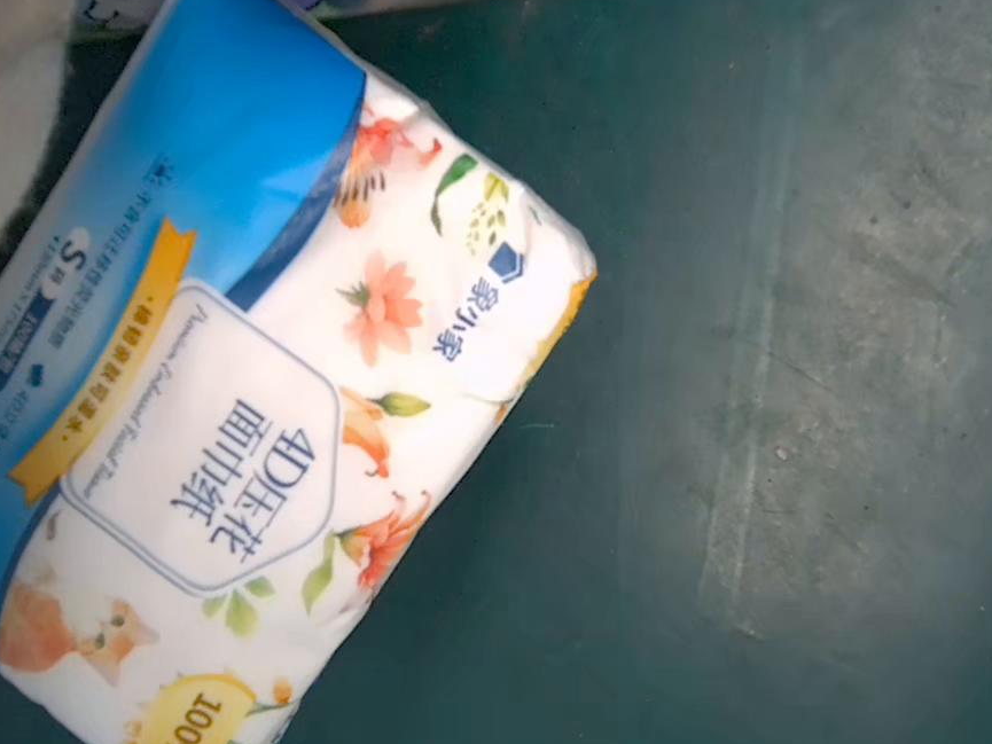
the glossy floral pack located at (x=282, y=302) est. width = 8.0 cm.
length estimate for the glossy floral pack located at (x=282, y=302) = 11.6 cm.
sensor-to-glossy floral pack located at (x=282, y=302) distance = 12.5 cm.
